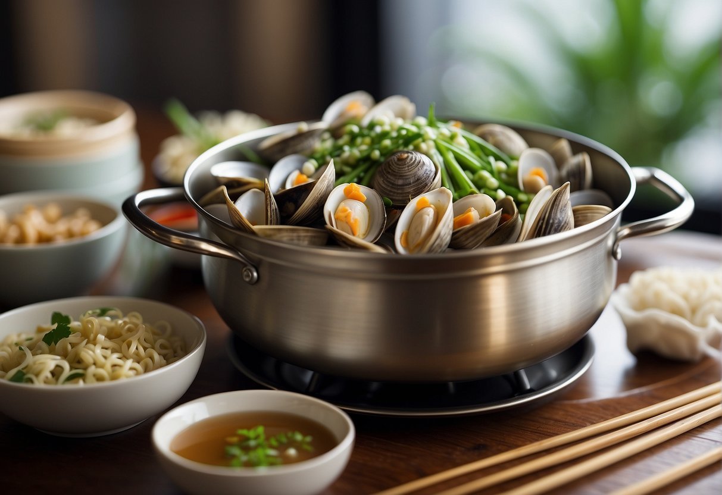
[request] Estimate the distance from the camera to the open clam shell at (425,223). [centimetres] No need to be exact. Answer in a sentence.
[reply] The open clam shell at (425,223) sits about 71 cm away.
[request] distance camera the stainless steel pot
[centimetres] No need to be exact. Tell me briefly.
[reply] Roughly 66 cm.
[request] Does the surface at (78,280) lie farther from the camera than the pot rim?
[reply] Yes
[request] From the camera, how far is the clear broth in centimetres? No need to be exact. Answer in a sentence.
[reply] The clear broth sits about 67 cm away.
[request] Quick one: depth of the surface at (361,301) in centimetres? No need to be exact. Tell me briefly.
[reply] Close to 67 cm.
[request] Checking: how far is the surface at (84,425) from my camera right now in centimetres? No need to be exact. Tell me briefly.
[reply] Roughly 69 cm from the viewpoint.
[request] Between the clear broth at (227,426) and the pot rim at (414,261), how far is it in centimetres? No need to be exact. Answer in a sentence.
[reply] It's about 15 cm.
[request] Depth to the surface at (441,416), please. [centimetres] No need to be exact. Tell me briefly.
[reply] 71 cm or so.
